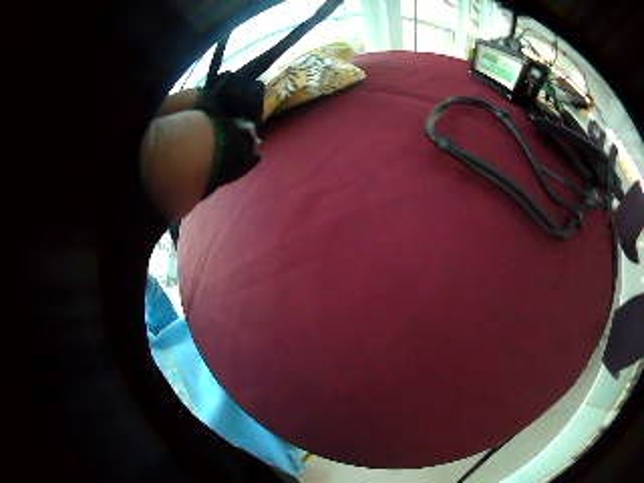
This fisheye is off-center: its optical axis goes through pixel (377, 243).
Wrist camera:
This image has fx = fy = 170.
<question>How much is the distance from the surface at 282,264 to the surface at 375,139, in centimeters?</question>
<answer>~11.6 centimeters.</answer>
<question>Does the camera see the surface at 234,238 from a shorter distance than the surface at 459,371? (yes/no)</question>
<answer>No.</answer>
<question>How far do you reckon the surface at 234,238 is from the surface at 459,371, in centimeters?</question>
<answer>~19.5 centimeters.</answer>
